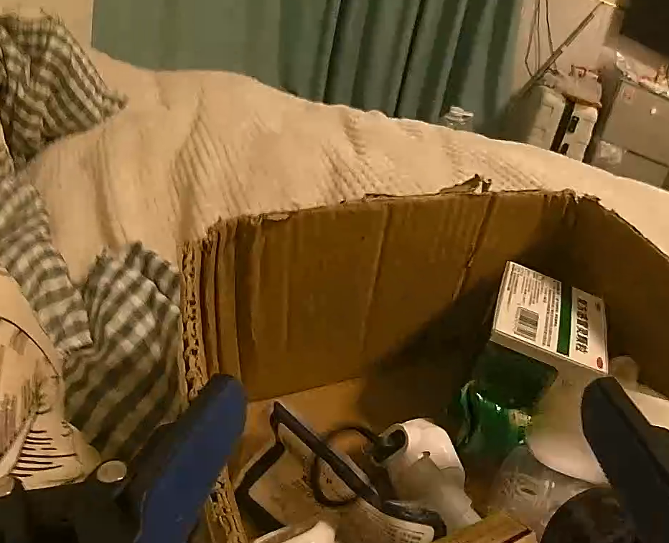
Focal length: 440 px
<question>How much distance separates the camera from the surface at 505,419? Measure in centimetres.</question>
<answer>21.8 cm</answer>
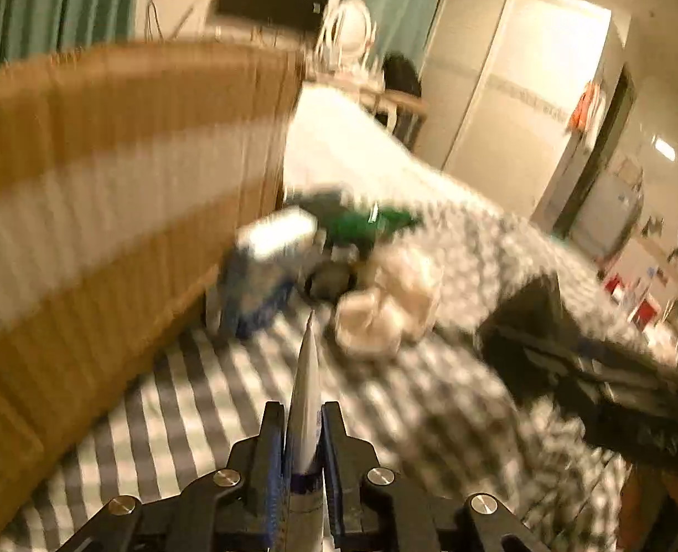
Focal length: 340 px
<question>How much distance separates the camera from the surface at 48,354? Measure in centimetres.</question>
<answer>6.6 cm</answer>
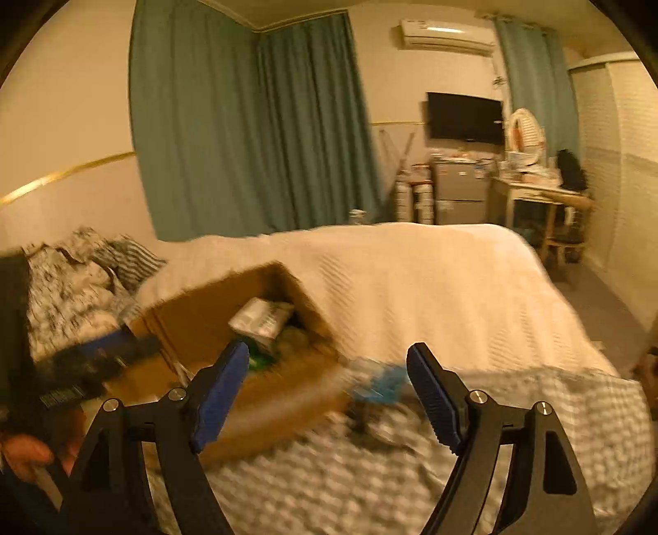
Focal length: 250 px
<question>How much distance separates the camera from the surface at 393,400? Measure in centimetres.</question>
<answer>27.8 cm</answer>
